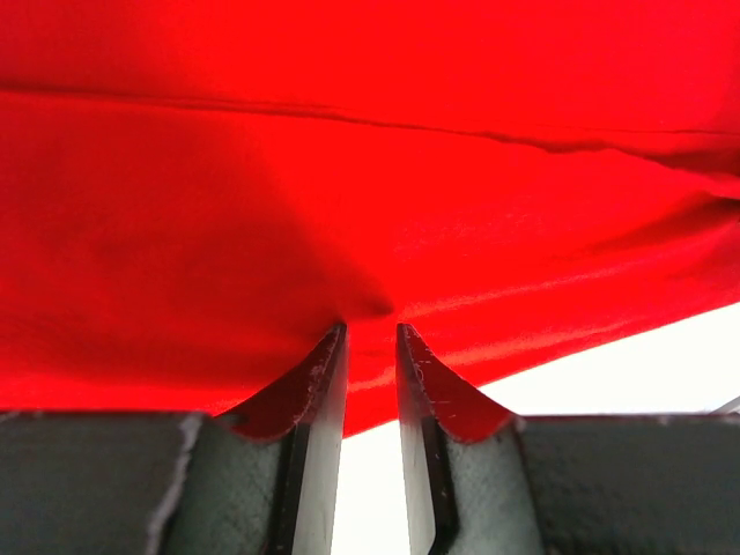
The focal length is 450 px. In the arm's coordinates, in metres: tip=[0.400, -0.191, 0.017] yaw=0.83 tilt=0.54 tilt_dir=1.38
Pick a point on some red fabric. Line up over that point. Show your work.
Red fabric: pixel (235, 176)
Going straight down, the gripper lands at: (360, 324)
Offset right in the image ≈ -0.031 m
Offset up in the image ≈ 0.058 m
Image right, in the arm's axes = (cos(yaw), sin(yaw)) = (cos(0.83), sin(0.83)) = (0.675, 0.738)
Image up, in the arm's axes = (-sin(yaw), cos(yaw)) = (-0.738, 0.675)
Move = offset right × image right + offset up × image up = -0.031 × (0.675, 0.738) + 0.058 × (-0.738, 0.675) = (-0.064, 0.016) m
Goal = tip + move = (0.400, -0.191) + (-0.064, 0.016) = (0.336, -0.175) m
Length of the move = √((-0.064)² + 0.016²) = 0.066 m
Lined up before moving (within 0.02 m)? 0.066 ≥ 0.02, so no
